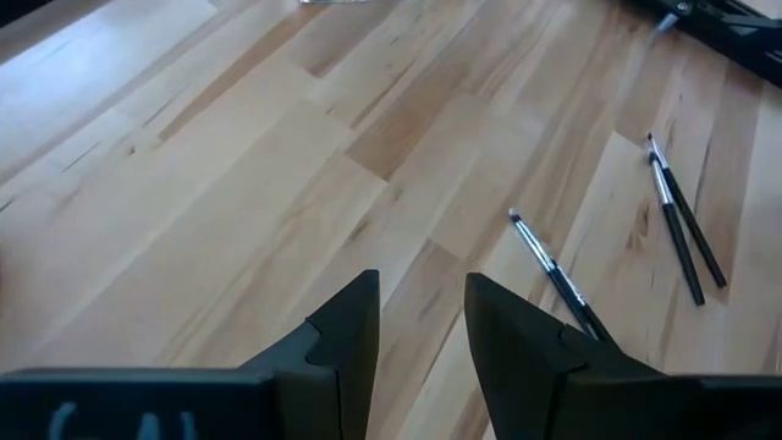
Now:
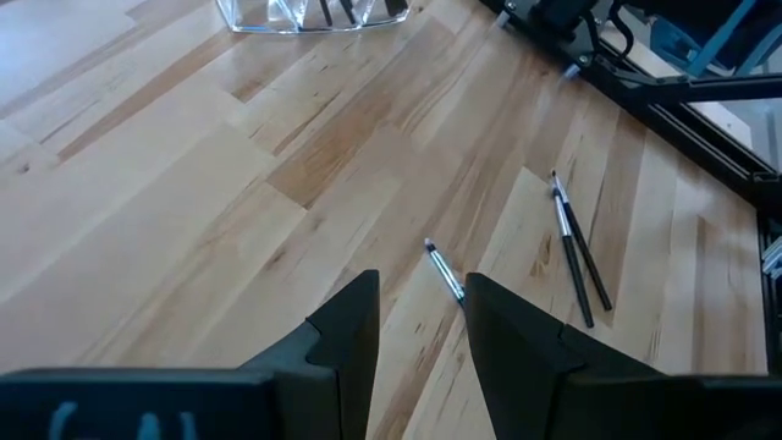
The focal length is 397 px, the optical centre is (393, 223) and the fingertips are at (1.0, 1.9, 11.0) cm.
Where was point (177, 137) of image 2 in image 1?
[260, 115]
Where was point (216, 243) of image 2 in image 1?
[302, 215]
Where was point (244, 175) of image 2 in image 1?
[325, 149]
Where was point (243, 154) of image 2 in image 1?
[322, 128]
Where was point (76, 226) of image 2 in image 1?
[175, 202]
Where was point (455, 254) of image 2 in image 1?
[541, 226]
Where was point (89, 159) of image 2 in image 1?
[184, 139]
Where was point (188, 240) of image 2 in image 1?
[277, 212]
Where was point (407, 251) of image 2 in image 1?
[490, 221]
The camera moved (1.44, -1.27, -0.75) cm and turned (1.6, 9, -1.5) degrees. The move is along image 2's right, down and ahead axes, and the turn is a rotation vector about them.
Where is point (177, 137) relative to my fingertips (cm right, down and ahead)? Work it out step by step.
Match in image 1: (260, 115)
Lens distortion: small
Without the rotation = (260, 115) rotated by (-1.6, -9, 1.5) degrees = (191, 115)
Parallax in y = 115 - 137 = -22 px
Pixels from centre = 115 - 223 = -108 px
Depth = (focal length × move down - pixels from centre × move ahead) / parallax = (397 × (-1.27) - (-108) × (-0.75)) / (-22) = (-504.19 - 81) / (-22) = -585.19 / (-22) = 26.6 cm
Right of the camera = (x - centre x) × depth / focal length = (177 - 393) × 26.6 / 397 = -14.5 cm
Down from the camera = (y - centre y) × depth / focal length = (137 - 223) × 26.6 / 397 = -5.8 cm
From the fingertips = (right, down, depth) - fingertips = (-14.5, -5.8, 26.6) - (1.0, 1.9, 11.0) = (-15.5, -7.7, 15.6) cm
Between the fingers? no
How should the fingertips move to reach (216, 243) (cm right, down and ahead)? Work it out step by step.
Match in image 1: (302, 215)
Lens distortion: small
Without the rotation = (302, 215) rotated by (-1.6, -9, 1.5) degrees = (233, 223)
Parallax in y = 223 - 243 = -20 px
Pixels from centre = 223 - 223 = 0 px
Depth = (focal length × move down - pixels from centre × move ahead) / parallax = (397 × (-1.27) - 0 × (-0.75)) / (-20) = (-504.19 - 0) / (-20) = -504.19 / (-20) = 25.2 cm
Right of the camera = (x - centre x) × depth / focal length = (216 - 393) × 25.2 / 397 = -11.2 cm
Down from the camera = (y - centre y) × depth / focal length = (243 - 223) × 25.2 / 397 = 1.3 cm
From the fingertips = (right, down, depth) - fingertips = (-11.2, 1.3, 25.2) - (1.0, 1.9, 11.0) = (-12.2, -0.6, 14.2) cm
Between the fingers? no
